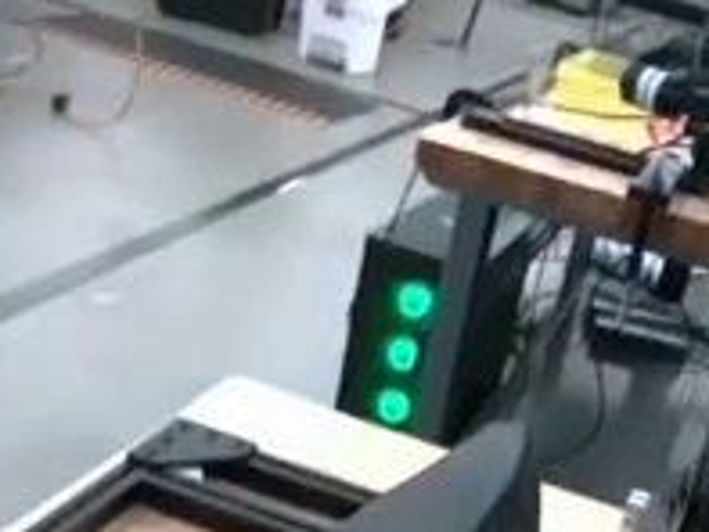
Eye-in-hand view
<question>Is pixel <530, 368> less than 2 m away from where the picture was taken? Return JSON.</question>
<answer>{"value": false}</answer>
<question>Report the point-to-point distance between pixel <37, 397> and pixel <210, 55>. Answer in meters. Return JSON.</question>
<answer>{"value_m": 3.14}</answer>
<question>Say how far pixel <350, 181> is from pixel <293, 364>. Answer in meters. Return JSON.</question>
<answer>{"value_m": 1.45}</answer>
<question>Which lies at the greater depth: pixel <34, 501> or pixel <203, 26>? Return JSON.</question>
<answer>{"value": "pixel <203, 26>"}</answer>
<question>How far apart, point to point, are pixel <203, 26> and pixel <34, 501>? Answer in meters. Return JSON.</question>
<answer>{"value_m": 3.96}</answer>
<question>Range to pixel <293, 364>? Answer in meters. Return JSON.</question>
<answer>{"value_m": 2.94}</answer>
